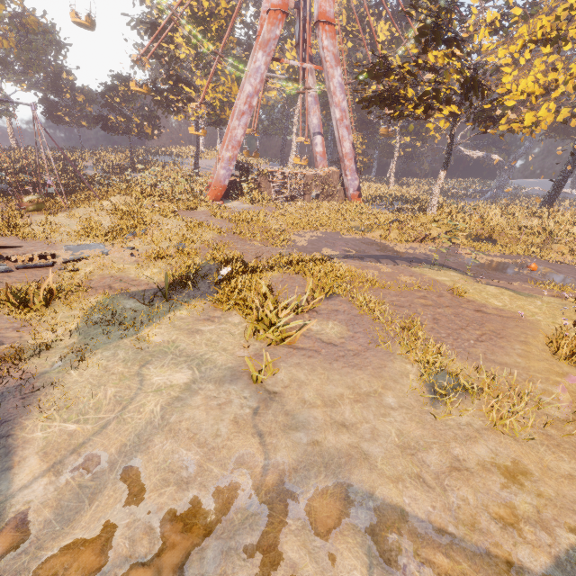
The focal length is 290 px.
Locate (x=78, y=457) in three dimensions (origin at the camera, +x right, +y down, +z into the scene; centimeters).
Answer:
(-288, 234, 397)

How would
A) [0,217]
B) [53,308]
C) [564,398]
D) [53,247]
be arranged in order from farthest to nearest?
[0,217]
[53,247]
[53,308]
[564,398]

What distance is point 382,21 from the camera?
43.8m

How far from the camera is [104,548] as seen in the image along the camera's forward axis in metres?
3.12

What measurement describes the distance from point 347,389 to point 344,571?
2762mm

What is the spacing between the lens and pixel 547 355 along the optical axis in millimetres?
7238

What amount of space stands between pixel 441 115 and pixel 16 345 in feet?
80.1

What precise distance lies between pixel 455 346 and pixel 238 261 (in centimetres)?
781

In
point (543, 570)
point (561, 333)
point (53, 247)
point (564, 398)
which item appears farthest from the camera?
point (53, 247)

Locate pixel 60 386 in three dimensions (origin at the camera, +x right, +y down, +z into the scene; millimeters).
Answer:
(-3825, 1659, 4848)

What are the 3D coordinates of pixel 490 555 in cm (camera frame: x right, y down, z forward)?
(233, 309, 332)

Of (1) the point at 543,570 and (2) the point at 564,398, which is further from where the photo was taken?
(2) the point at 564,398

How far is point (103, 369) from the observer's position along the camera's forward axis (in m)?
5.33

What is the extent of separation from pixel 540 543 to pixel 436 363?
3.25 m

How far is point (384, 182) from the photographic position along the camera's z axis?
6781cm

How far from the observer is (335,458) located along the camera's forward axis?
168 inches

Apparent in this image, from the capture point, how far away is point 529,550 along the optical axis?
339cm

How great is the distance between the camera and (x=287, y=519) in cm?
353

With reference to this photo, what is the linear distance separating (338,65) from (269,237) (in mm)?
20403

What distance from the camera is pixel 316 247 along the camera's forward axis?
16.9m

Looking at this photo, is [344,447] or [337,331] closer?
[344,447]

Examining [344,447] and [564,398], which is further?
[564,398]

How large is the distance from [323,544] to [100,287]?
8.66 metres
